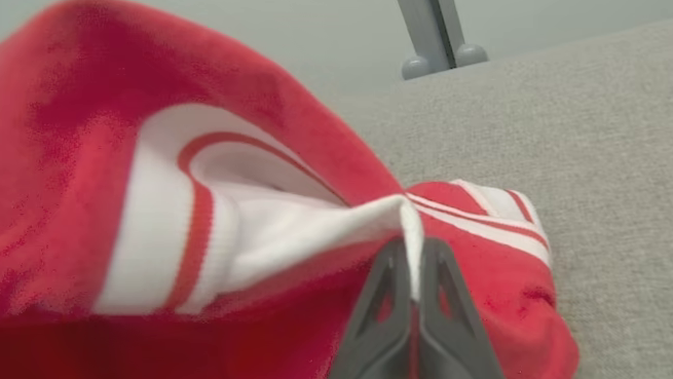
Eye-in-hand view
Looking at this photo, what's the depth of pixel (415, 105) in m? Approx. 0.307 m.
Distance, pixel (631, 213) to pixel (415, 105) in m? Approx. 0.161 m.
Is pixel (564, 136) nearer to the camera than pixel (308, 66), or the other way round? Pixel (564, 136).
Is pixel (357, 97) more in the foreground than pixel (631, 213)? Nope.
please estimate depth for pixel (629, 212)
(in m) Approx. 0.170 m.
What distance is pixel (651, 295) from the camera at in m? Approx. 0.142 m.
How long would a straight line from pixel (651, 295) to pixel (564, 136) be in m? Approx. 0.096 m.
